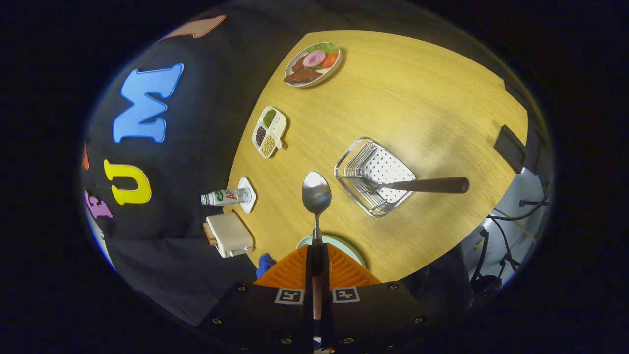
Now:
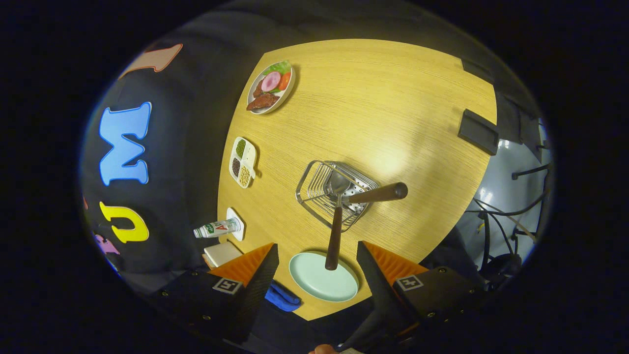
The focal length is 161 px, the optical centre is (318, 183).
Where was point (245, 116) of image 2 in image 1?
[280, 87]
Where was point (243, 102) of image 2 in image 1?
[279, 73]
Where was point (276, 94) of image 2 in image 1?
[318, 71]
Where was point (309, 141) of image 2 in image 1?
[348, 121]
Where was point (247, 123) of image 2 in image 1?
[280, 94]
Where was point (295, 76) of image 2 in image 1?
[342, 58]
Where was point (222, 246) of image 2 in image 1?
[226, 216]
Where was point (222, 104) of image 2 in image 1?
[257, 73]
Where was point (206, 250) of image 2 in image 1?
[208, 218]
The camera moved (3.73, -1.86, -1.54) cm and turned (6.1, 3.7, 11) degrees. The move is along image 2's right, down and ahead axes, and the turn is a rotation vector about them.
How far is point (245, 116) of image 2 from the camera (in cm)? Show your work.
Match in image 1: (280, 87)
Lens distortion: too large to triangulate
Estimated depth: about 51.2 cm
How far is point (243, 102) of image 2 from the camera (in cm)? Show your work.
Match in image 1: (279, 73)
Lens distortion: too large to triangulate
Estimated depth: about 53.0 cm
